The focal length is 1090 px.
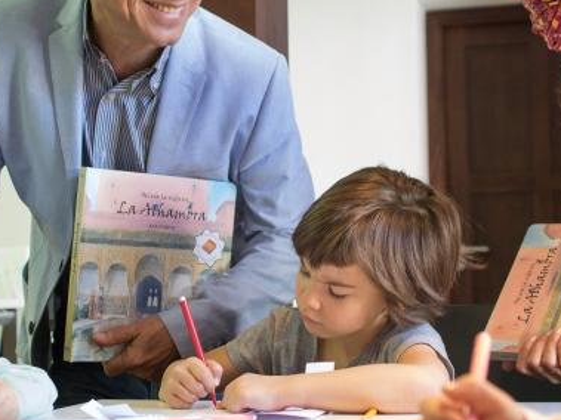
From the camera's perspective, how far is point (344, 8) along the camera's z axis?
644 centimetres

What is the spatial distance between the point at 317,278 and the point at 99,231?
35cm

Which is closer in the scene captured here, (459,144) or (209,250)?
(209,250)

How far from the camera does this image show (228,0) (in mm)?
2468

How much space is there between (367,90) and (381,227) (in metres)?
4.77

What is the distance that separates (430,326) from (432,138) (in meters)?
4.75

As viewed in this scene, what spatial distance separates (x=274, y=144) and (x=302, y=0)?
15.5 ft

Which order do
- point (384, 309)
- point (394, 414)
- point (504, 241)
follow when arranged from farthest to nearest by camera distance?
point (504, 241), point (384, 309), point (394, 414)

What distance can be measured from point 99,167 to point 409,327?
59 cm

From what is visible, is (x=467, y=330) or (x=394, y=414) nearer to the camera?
(x=394, y=414)

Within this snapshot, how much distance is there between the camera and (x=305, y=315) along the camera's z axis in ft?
5.46

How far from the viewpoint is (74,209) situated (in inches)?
71.2

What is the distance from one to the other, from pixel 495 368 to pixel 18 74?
0.95 meters

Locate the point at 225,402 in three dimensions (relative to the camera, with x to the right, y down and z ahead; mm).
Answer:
(-73, 258, 1462)

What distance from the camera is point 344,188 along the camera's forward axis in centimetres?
178

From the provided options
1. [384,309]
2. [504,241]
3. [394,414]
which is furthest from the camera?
[504,241]

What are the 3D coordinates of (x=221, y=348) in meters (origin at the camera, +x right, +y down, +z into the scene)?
(-0.10, 0.23, 1.79)

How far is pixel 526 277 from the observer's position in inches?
59.8

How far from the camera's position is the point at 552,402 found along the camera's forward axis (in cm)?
160

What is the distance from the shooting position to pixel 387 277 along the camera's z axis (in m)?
1.69

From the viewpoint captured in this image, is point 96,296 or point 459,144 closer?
point 96,296

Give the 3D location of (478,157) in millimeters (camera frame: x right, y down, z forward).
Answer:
(1158, -307, 6354)

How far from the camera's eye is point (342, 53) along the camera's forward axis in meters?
6.46
